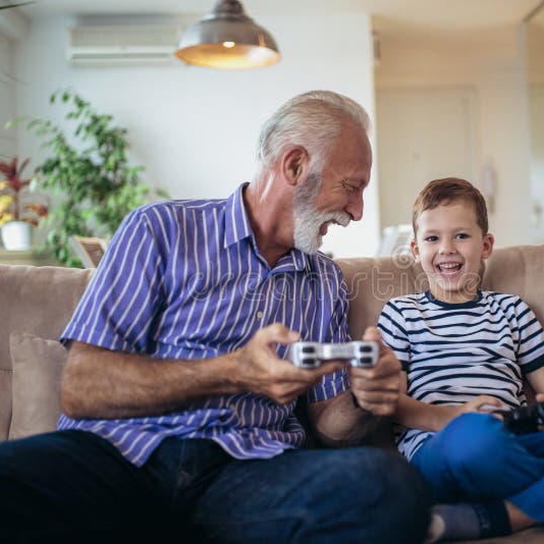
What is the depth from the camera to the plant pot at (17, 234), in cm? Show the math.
Opposite edges: (0, 235), (32, 235)
True size parallel to the image plane ≈ 20.0 cm
Size in the image = 32 - 0 = 32 px
Focal length ≈ 670 px
Distance = focal length · true size / size in the image = 670 · 20.0 / 32 = 418.8 cm
